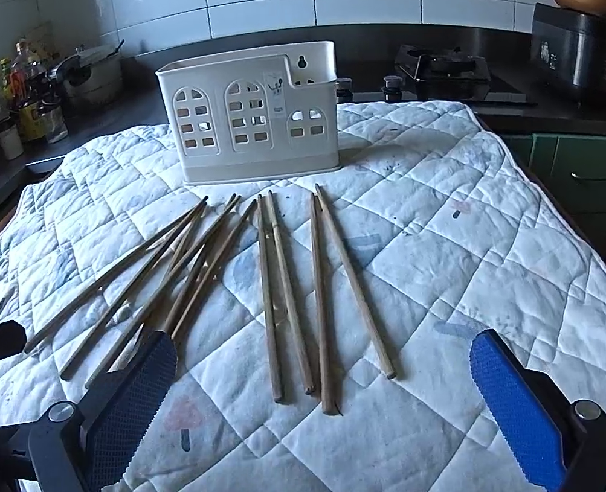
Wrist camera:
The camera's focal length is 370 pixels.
depth at the point at <121, 284> ... 30.3 centimetres
viewer distance to the point at <65, 46> ... 98.5 centimetres
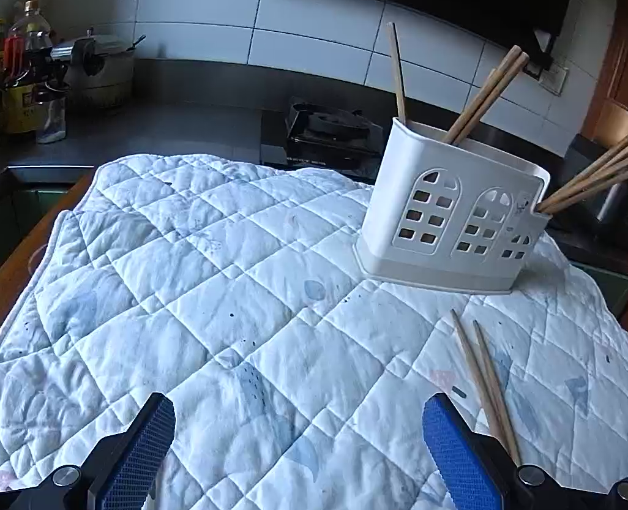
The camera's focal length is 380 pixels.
depth at the point at <111, 385> ... 19.8 centimetres
viewer distance to the point at <65, 202> ... 37.5 centimetres
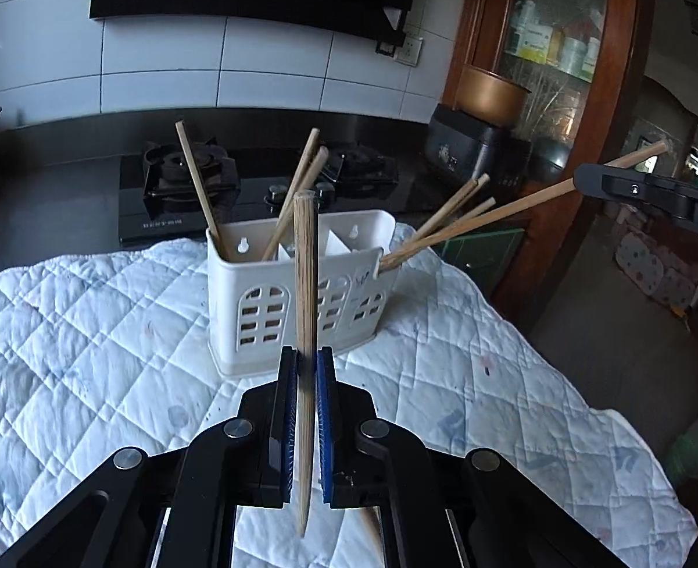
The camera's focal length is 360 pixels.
depth at the point at <416, 157> ... 122.6 centimetres
viewer distance to the point at <84, 437> ... 23.4 centimetres
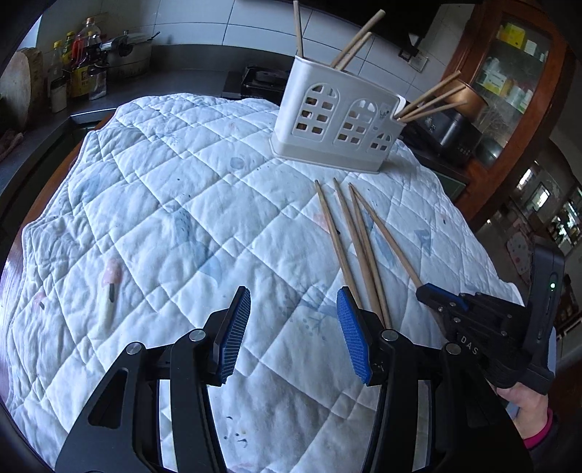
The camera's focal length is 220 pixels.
depth at the point at <154, 243> ... 16.4 centimetres
viewer distance to the point at <166, 289> ... 14.5 centimetres
